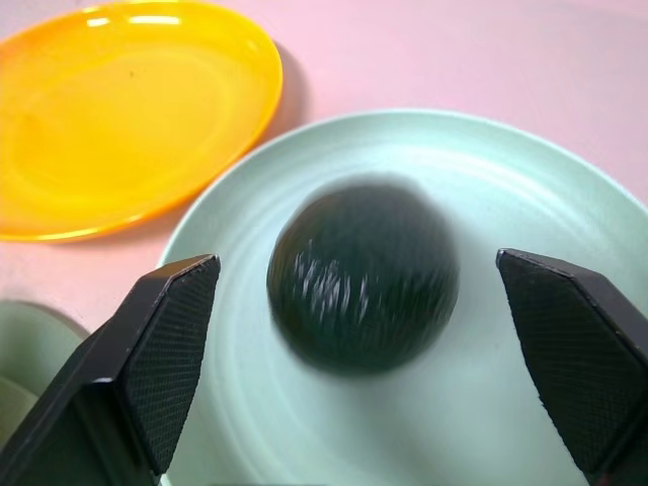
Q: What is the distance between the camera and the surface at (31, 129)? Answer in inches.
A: The surface at (31, 129) sits about 9.3 inches away.
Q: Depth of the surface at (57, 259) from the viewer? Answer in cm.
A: The depth is 18.5 centimetres.
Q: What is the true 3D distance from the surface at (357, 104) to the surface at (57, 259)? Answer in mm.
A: Best guess: 173 millimetres.
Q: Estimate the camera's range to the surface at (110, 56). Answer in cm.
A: It's roughly 27.2 centimetres from the lens.
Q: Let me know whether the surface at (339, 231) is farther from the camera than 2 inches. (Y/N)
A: Y
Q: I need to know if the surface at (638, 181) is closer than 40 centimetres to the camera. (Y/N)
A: Y
